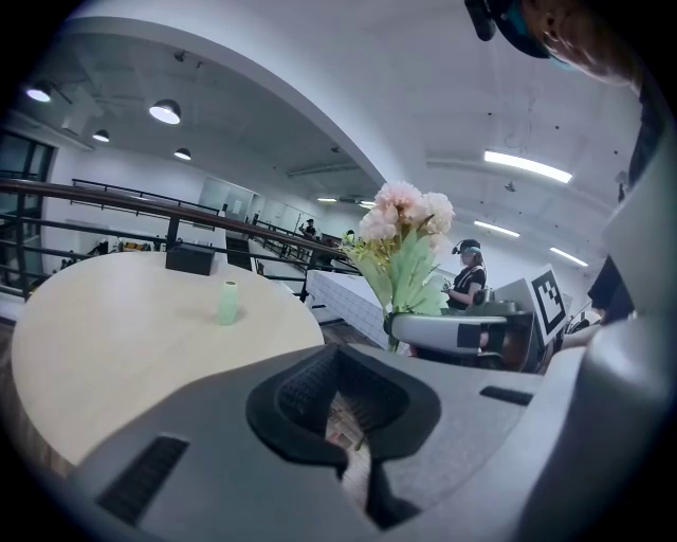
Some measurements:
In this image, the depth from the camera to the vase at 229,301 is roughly 0.4 metres.
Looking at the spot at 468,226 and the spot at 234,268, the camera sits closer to the spot at 234,268.
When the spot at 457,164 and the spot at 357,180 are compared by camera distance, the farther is the spot at 357,180.
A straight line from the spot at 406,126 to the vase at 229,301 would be 3.2 metres long.
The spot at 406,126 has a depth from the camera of 1.9 metres.
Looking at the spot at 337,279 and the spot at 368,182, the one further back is the spot at 368,182.
